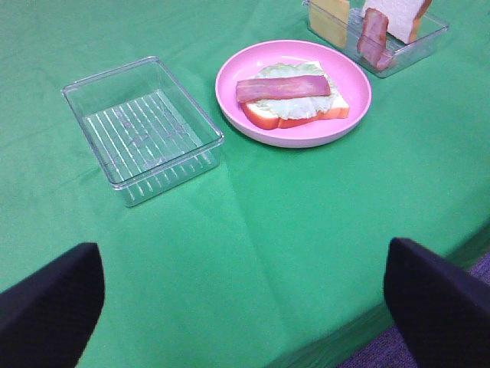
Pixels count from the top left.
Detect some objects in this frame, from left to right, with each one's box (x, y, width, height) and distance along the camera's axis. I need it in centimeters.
- clear plastic basket: [62, 57, 162, 149], 49.7 cm
- pink plate: [215, 40, 156, 108], 54.1 cm
- bacon strip: [237, 75, 94, 28], 50.7 cm
- white bread slice: [241, 61, 108, 69], 48.2 cm
- clear plastic basket: [303, 0, 146, 77], 55.9 cm
- yellow cheese block: [309, 0, 41, 48], 61.0 cm
- bacon strip: [357, 8, 37, 63], 55.5 cm

